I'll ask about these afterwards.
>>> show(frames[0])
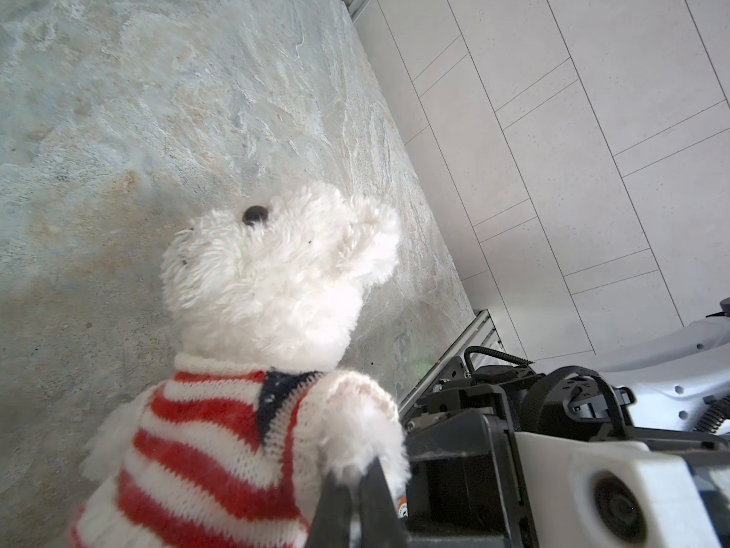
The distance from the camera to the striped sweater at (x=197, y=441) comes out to 104 mm.
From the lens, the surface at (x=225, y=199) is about 323 mm away.
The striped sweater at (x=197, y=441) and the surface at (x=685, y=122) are 723 mm apart.
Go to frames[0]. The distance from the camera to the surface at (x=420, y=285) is 550 mm.
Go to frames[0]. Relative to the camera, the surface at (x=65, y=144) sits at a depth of 237 mm.
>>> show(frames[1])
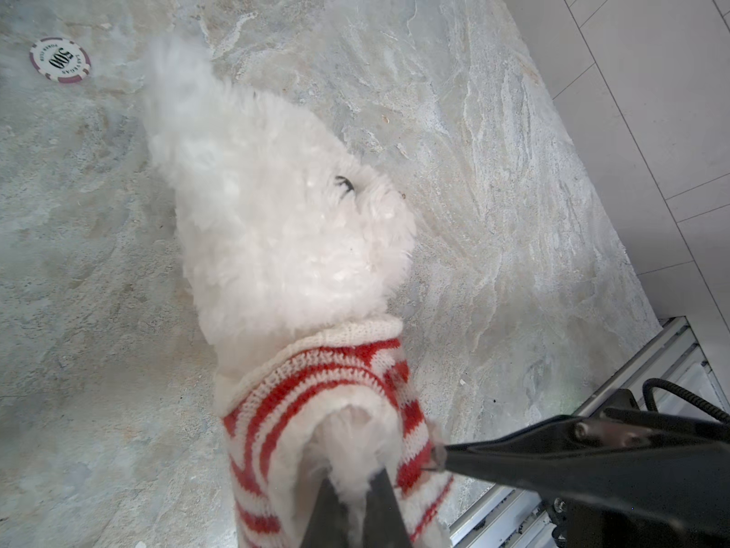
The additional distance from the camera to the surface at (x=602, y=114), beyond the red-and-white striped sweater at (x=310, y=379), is 451 mm.
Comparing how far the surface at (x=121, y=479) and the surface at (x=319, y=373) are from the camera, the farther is the surface at (x=121, y=479).
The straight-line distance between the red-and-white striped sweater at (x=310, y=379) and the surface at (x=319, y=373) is 4 mm.
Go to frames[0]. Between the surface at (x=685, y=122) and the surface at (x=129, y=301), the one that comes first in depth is the surface at (x=129, y=301).
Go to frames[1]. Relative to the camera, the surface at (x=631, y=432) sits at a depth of 113 mm.
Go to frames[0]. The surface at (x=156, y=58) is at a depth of 321 mm.
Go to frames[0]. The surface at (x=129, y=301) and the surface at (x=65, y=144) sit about 125 mm from each other.
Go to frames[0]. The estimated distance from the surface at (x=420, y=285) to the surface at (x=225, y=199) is 348 mm.
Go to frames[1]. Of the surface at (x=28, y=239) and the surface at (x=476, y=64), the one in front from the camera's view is the surface at (x=28, y=239).
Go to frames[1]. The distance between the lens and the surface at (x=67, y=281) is 225 mm.
